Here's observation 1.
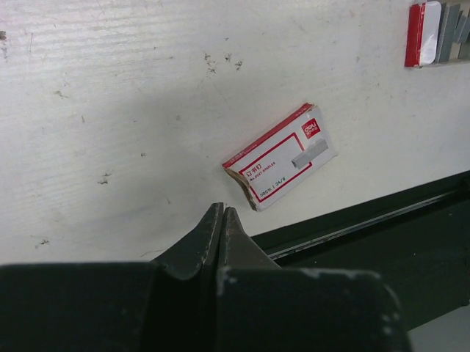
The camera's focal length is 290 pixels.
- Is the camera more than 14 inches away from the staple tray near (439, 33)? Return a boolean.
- False
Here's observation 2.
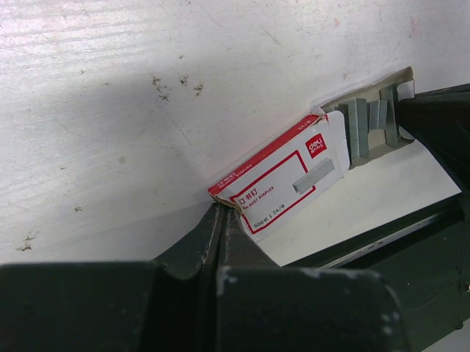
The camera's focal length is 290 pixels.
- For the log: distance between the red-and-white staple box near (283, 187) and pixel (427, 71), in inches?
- ~4.7 inches
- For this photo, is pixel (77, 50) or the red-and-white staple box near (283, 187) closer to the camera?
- Pixel (77, 50)
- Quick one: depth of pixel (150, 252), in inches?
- ~5.7 inches
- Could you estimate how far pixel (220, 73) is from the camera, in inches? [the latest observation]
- ~5.1 inches
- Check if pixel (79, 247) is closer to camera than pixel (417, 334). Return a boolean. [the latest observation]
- True
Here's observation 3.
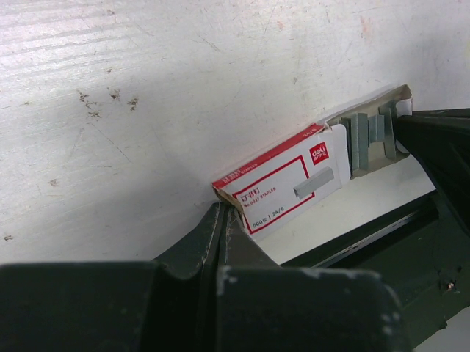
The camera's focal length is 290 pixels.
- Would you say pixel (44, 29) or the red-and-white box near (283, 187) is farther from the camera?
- The red-and-white box near (283, 187)
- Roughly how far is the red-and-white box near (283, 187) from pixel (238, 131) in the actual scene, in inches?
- ~1.5 inches
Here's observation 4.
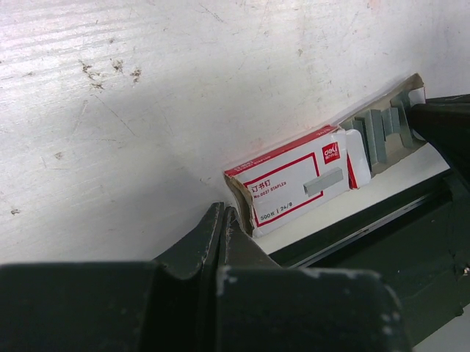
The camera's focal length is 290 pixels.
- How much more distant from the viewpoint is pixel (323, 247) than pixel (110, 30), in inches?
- ~3.3 inches
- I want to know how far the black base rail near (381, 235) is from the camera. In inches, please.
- ~8.4 inches
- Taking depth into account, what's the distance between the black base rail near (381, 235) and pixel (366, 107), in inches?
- ~4.0 inches
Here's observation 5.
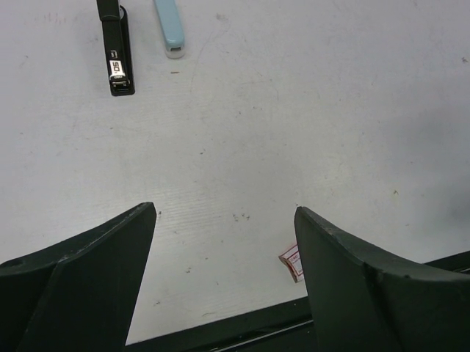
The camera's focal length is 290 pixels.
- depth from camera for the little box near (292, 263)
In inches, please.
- ~14.4 inches
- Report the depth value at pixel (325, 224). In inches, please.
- ~4.5 inches
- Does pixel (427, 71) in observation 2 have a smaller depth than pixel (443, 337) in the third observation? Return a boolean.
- True
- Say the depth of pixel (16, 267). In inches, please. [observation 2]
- ~1.3 inches
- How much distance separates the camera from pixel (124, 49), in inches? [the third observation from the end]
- ~4.5 inches
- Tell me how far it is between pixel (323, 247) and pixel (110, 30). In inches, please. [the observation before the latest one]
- ~6.9 inches
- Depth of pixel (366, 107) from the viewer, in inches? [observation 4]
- ~6.7 inches
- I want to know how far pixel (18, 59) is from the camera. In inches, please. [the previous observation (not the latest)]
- ~4.1 inches
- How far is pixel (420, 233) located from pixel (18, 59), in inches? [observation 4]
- ~10.7 inches
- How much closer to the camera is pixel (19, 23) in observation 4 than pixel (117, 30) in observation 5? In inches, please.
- 11.1 inches
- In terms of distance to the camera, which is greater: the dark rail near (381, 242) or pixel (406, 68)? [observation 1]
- The dark rail near (381, 242)
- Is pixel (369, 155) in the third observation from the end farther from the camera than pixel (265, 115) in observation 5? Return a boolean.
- False
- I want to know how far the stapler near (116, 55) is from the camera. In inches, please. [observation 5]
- ~14.9 inches
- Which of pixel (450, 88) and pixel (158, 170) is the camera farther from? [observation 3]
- Pixel (450, 88)
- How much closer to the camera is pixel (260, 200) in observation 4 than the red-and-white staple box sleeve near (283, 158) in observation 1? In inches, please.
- 1.2 inches
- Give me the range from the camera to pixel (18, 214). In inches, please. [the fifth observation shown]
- ~13.4 inches
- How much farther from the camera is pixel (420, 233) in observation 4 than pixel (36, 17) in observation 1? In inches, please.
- 3.8 inches
